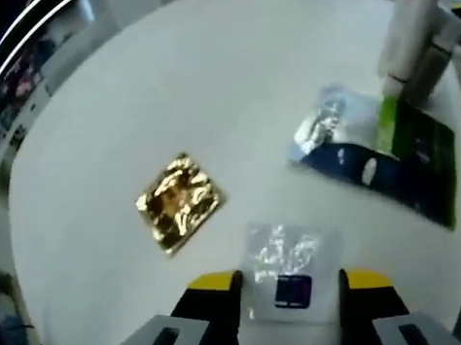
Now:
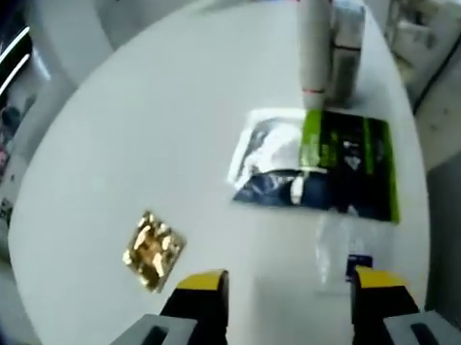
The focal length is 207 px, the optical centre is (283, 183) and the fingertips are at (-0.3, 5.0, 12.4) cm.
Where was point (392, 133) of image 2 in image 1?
[456, 144]
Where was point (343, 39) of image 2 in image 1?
[440, 40]
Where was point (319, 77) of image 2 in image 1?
[409, 68]
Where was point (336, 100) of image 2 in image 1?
[412, 96]
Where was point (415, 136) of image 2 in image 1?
out of view
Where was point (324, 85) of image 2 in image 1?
[410, 76]
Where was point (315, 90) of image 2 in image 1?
[401, 79]
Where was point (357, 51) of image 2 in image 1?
[448, 55]
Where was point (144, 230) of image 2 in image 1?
[174, 175]
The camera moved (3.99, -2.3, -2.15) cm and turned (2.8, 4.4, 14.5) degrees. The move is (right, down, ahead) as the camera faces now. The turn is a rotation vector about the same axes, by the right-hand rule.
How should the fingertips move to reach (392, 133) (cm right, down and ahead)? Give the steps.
In image 1: (456, 144)
Lens distortion: too large to triangulate
Estimated depth ≈ 20.5 cm
Right of the camera ≈ 12.2 cm
Down from the camera ≈ -5.6 cm
From the fingertips = (right, down, depth) - fingertips = (12.2, -5.6, 20.5) - (-0.3, 5.0, 12.4) = (12.5, -10.6, 8.1) cm
If I closed now, would that point be between the fingertips? no
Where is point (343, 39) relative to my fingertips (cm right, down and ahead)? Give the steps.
In image 1: (440, 40)
Lens distortion: too large to triangulate
Estimated depth ≈ 14.8 cm
Right of the camera ≈ 5.4 cm
Down from the camera ≈ -13.0 cm
From the fingertips = (right, down, depth) - fingertips = (5.4, -13.0, 14.8) - (-0.3, 5.0, 12.4) = (5.7, -18.0, 2.4) cm
If I closed now, would that point be between the fingertips? no
